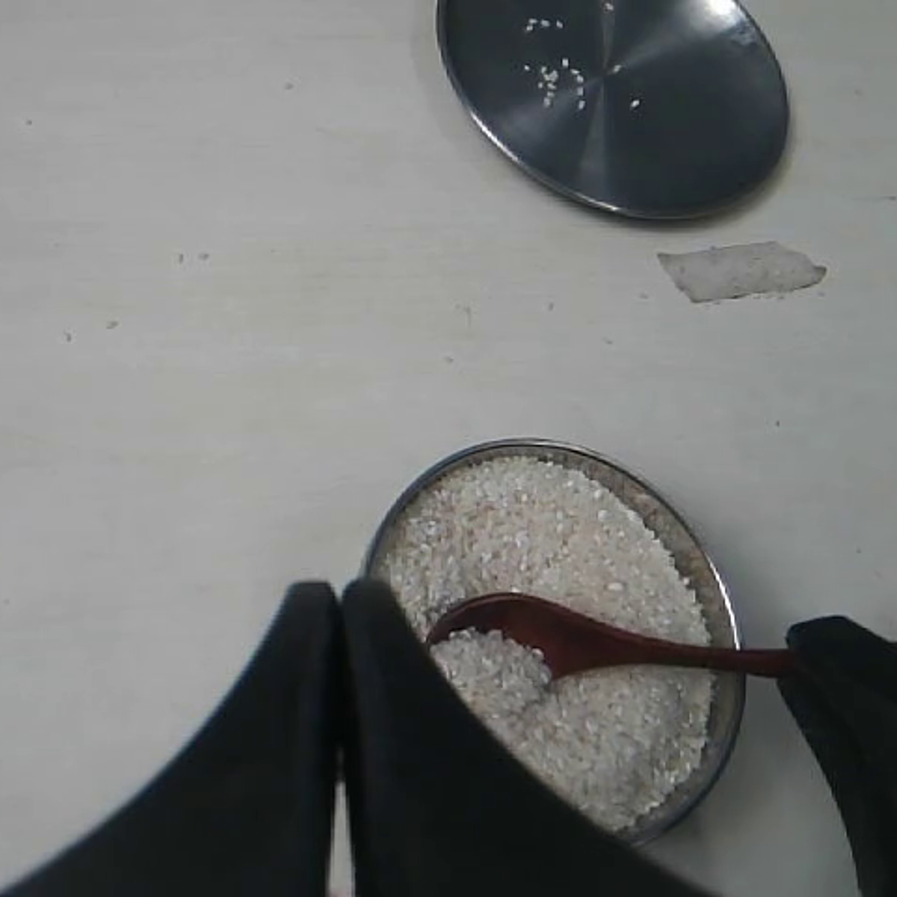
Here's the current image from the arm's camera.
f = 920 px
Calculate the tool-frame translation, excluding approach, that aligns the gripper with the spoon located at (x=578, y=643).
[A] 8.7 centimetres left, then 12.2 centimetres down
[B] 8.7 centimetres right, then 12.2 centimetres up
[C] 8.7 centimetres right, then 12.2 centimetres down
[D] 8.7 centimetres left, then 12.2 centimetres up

[C]

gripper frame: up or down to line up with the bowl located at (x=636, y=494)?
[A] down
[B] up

[A]

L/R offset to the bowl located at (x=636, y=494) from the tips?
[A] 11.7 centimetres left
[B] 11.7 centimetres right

[B]

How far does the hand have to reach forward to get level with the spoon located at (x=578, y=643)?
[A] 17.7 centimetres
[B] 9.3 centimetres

[A]

